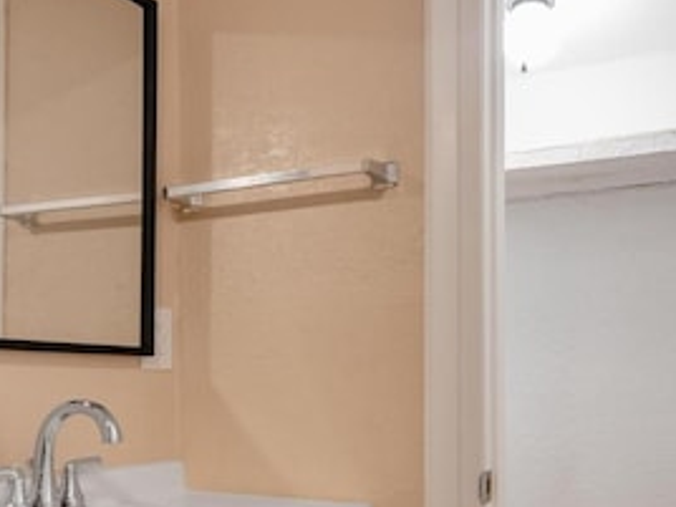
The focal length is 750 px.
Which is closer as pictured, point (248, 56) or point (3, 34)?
point (3, 34)

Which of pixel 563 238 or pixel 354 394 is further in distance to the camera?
pixel 563 238

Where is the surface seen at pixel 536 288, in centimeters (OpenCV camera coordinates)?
(71, 13, 261)

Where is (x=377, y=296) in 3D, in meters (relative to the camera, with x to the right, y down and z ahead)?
(0.09, 0.09, 1.57)

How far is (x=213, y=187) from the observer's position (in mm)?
1682

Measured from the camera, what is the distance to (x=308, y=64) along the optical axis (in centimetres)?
173

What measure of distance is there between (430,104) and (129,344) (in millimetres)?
822

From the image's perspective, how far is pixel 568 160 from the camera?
2.36 metres

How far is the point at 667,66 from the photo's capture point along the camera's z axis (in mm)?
2435

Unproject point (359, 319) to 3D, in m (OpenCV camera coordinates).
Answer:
(0.05, 0.14, 1.58)

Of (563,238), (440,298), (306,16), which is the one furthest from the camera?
(563,238)

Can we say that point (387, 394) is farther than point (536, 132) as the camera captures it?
No

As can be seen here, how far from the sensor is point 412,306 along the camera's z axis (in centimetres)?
153

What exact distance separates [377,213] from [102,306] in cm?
61

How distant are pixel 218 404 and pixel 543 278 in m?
1.36

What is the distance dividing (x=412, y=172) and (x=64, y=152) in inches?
27.4

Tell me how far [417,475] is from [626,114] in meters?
1.57

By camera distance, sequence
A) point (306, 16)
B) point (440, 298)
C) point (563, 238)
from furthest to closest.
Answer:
point (563, 238)
point (306, 16)
point (440, 298)

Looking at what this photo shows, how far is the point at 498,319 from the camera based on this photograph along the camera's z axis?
145cm

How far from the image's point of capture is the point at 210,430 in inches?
68.1

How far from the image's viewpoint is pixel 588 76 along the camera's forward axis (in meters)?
2.58

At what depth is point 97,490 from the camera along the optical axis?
152cm

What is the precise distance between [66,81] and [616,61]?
5.73ft
